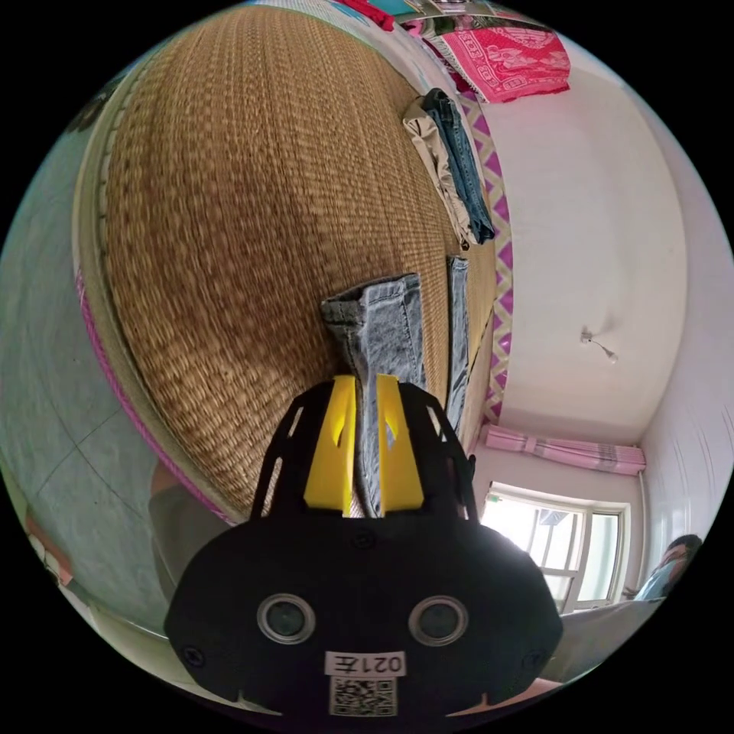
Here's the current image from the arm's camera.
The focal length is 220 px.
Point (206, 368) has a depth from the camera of 3.5 in.
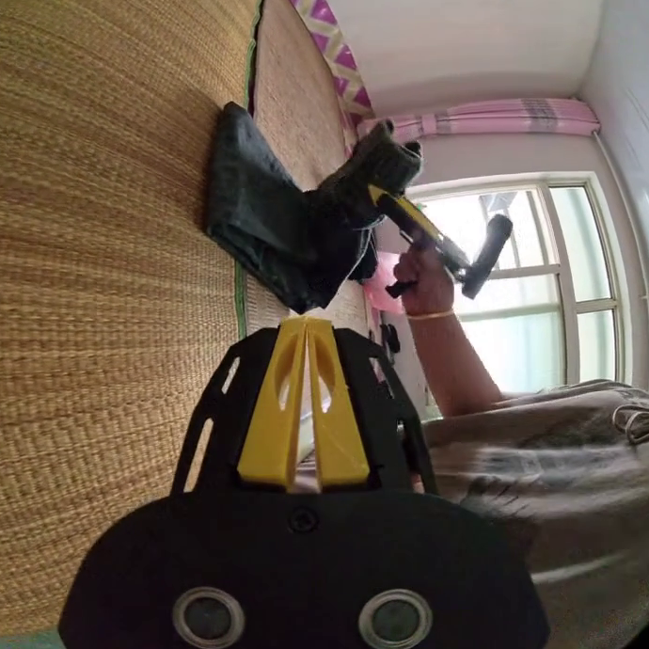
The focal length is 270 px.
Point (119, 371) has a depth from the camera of 7.6 in.
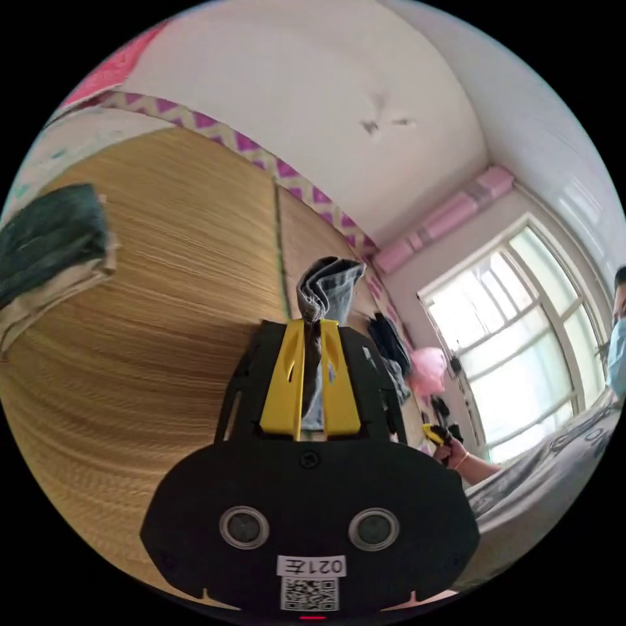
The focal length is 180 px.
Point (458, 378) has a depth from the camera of 51.0 in.
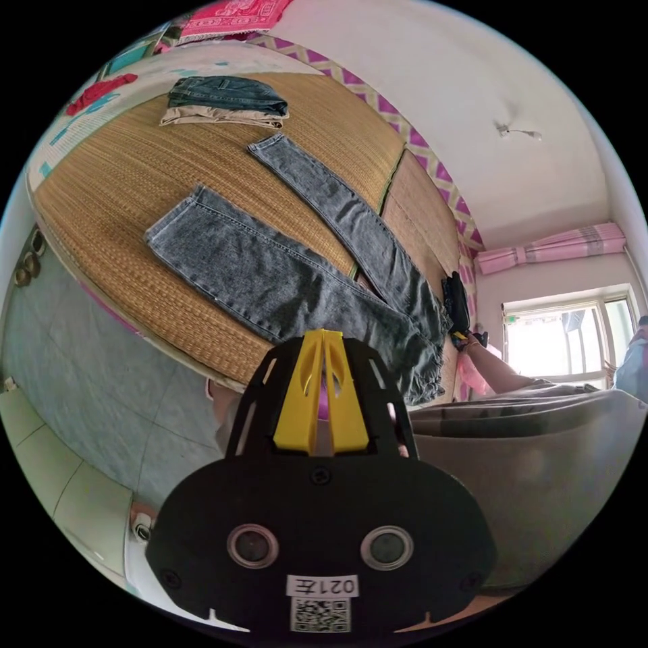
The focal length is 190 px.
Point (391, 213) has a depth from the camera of 26.4 in.
